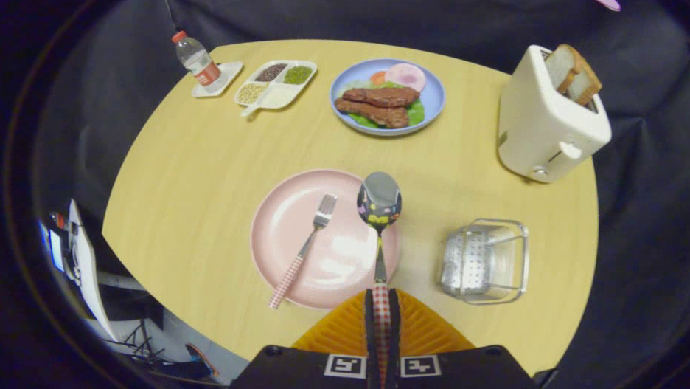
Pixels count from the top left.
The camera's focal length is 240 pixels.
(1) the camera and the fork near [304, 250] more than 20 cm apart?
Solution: Yes
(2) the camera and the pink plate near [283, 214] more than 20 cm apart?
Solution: Yes
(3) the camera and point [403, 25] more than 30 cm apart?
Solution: Yes
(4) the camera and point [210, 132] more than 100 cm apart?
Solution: No
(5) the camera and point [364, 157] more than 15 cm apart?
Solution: Yes
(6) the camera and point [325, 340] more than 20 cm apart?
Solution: No
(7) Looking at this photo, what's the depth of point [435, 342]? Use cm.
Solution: About 7.8 cm.
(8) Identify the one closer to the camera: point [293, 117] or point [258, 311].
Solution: Point [258, 311] is the nearer one.
